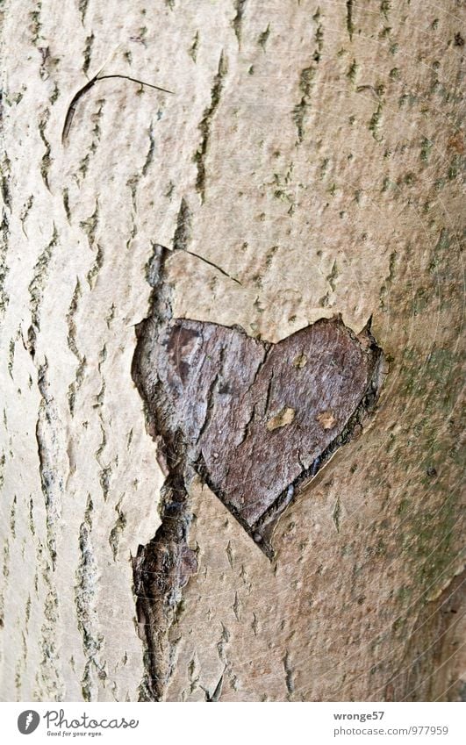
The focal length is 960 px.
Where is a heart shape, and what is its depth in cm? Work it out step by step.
Pixel: (259, 407)
Opposite edges: (157, 428), (376, 383)
Size in pixels = sqrt((376 - 157)^2 + (428 - 383)^2) = 224 px
Real size: about 10.0 cm
Distance from the camera = focal length * real size / size in pixels = 960 * 10.0 / 224 = 42.9 cm
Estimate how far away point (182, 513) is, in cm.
43.4
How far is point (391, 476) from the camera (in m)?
0.45
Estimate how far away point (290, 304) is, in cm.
42.0
